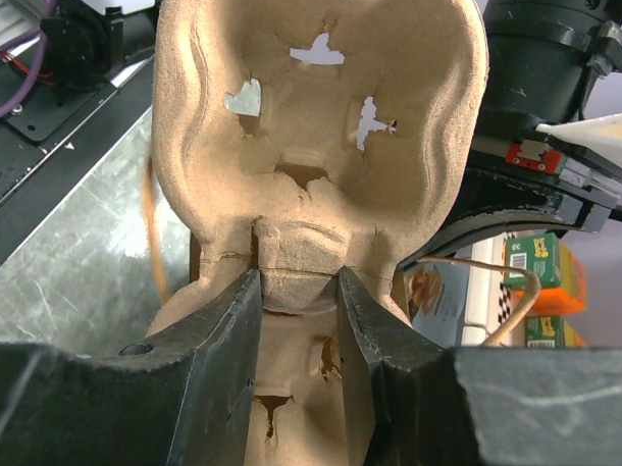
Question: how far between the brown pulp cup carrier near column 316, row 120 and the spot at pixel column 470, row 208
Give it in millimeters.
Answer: around 80mm

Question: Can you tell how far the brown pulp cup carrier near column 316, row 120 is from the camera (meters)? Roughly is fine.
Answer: around 0.16m

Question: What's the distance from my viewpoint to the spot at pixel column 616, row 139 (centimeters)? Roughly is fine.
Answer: around 13cm

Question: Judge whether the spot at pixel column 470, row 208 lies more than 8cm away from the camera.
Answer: yep

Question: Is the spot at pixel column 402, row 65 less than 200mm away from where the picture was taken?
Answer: yep

